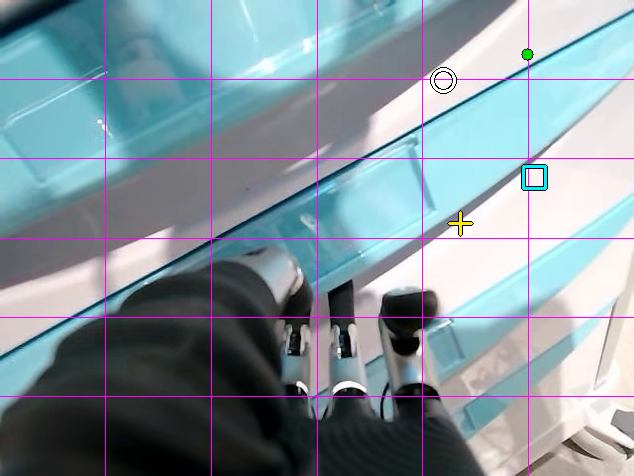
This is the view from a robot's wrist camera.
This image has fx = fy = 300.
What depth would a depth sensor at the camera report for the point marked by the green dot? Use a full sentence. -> The range from the camera to the point marked by the green dot is 16.3 cm.
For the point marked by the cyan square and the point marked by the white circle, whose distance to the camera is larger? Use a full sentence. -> Of the point marked by the cyan square and the point marked by the white circle, the one farther from the camera is the point marked by the cyan square.
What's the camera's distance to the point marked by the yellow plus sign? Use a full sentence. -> Relative to the camera, the point marked by the yellow plus sign sits at a depth of 21.3 cm.
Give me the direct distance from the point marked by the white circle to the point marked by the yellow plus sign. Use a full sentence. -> The distance of the point marked by the white circle from the point marked by the yellow plus sign is about 10.0 cm.
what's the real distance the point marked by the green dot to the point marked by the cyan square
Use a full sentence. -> From the point marked by the green dot to the point marked by the cyan square it is 9.6 cm.
